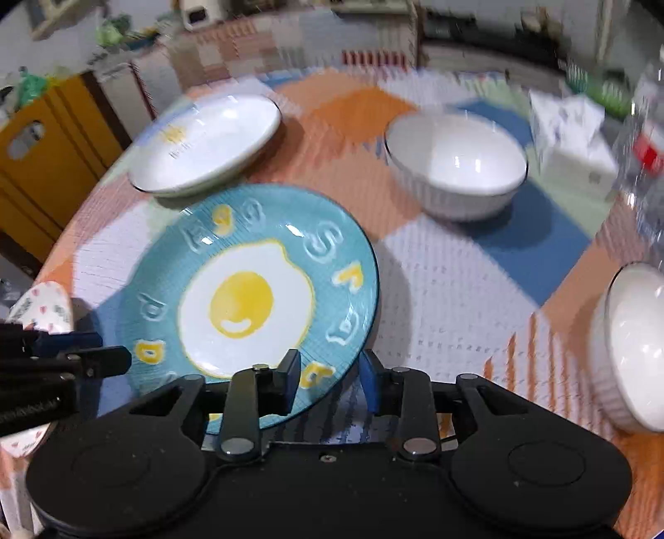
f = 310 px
Query: Give the depth of the spot at pixel (100, 272) relative to the camera. In millimeters, please. Return JSON.
Result: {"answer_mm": 276}
Query: does the spot at pixel (172, 513) sit further than 86 mm away from the lens
Return JSON.
Result: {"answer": false}
Query: how about the spot at pixel (237, 453), is it farther than 31 mm from the camera
Return JSON.
Result: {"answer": true}
Query: is the spot at pixel (279, 394) nearer to camera compared to the spot at pixel (246, 64)
Return JSON.
Result: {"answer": true}
Query: nearer the camera? the spot at pixel (284, 389) or the spot at pixel (306, 112)
Return JSON.
Result: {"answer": "spot at pixel (284, 389)"}
